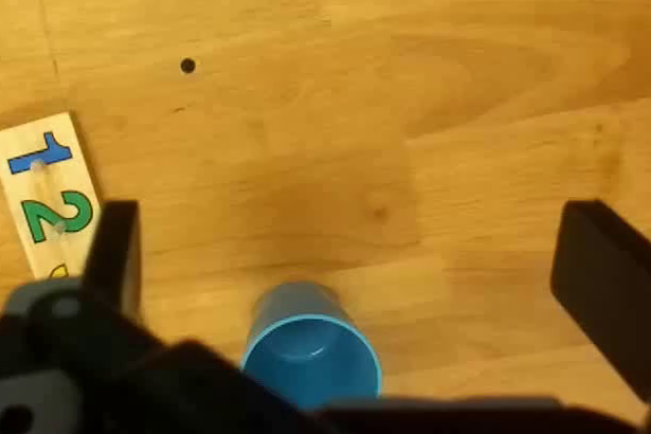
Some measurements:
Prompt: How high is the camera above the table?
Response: The camera is 18.5 in above the table.

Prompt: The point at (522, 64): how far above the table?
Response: Relative to the table, the height of the point at (522, 64) is 0.0 in.

